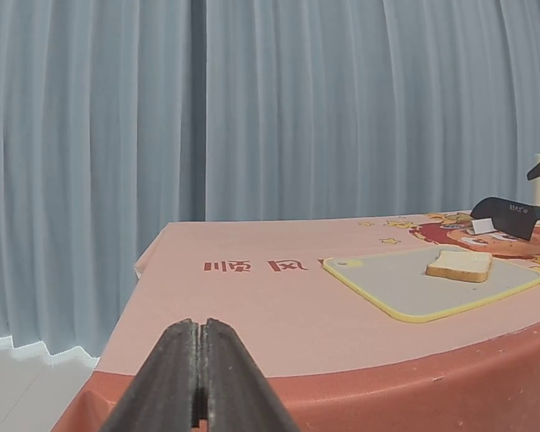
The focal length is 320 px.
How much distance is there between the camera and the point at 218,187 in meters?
1.191

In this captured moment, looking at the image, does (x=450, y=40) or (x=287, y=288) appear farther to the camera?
(x=450, y=40)

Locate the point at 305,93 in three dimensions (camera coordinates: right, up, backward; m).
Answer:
(0.149, 0.469, -1.206)

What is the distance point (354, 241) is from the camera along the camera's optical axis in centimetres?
60.9

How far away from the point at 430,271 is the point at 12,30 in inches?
61.36

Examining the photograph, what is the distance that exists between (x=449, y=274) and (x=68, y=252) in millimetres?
1302

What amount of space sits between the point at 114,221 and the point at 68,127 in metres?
0.424

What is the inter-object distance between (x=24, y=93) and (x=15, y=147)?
232 mm

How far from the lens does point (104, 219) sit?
1.164 metres

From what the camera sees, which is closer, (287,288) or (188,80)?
(287,288)

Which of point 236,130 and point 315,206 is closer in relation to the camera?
point 236,130

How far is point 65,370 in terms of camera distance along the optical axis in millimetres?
1179

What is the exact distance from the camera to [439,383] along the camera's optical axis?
0.220 meters

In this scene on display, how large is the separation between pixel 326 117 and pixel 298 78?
19.3 cm

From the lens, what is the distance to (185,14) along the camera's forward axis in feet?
3.378

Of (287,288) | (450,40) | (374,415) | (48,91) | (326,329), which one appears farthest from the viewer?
(450,40)

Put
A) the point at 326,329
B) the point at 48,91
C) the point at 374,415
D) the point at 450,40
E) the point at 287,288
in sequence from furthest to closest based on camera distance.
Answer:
the point at 450,40 > the point at 48,91 > the point at 287,288 > the point at 326,329 > the point at 374,415

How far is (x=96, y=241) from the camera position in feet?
3.852

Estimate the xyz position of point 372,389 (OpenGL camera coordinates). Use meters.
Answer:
(0.075, -0.122, -0.221)

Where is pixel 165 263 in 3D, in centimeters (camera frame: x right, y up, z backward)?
(-15.3, -7.5, -47.0)

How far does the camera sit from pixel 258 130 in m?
1.189

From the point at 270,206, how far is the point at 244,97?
1.430 feet

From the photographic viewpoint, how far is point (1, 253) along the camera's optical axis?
1094mm
